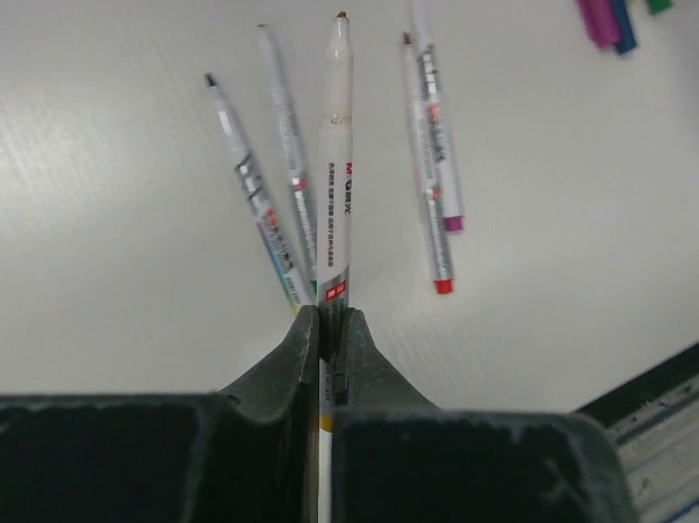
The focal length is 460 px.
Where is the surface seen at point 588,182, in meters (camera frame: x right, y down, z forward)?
(0.141, -0.046, 0.265)

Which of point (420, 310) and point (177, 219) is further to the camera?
point (420, 310)

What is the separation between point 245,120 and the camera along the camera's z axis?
8.46 inches

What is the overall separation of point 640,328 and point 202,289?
260mm

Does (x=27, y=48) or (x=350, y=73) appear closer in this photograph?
(x=350, y=73)

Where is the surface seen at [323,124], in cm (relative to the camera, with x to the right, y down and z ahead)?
(-0.7, -3.9, 13.1)

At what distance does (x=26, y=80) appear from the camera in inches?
7.58

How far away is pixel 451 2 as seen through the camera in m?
0.24

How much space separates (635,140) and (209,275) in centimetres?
26.0

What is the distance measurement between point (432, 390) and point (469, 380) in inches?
0.88

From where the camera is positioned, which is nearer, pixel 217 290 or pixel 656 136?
pixel 217 290

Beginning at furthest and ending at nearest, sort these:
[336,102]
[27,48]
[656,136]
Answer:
[656,136] → [27,48] → [336,102]

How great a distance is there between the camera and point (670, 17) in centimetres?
27.7

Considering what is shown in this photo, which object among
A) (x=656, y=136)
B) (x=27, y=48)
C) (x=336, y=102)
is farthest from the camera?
(x=656, y=136)

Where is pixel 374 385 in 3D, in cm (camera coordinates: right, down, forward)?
(0.5, 2.3, 8.4)

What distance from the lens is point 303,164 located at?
0.22 m

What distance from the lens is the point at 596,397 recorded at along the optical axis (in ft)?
0.89

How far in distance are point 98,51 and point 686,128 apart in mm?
334

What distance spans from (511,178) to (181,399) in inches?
9.68

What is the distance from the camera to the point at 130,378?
0.673 ft

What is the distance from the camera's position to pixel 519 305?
10.03 inches

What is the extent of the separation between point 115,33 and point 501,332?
240 mm

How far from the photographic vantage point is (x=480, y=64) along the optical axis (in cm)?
24.5
